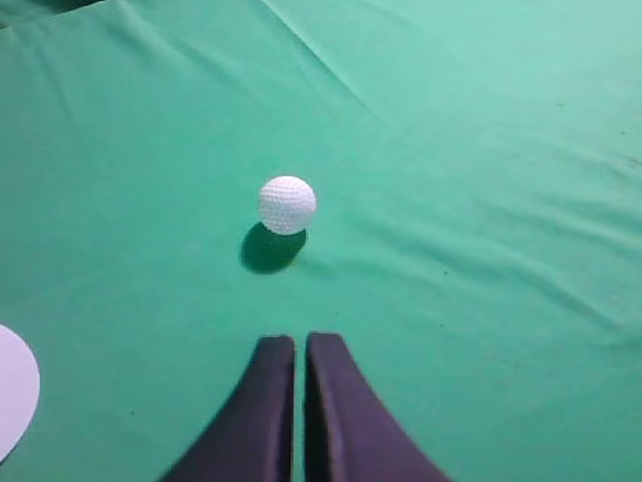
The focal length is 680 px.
**Question:** What's the white dimpled ball at (288, 204)'s width?
**Answer:** 3.7 centimetres

**Question:** Checking: how far is the white dimpled ball at (288, 204) from my camera right now?
**Answer:** 43.7 centimetres

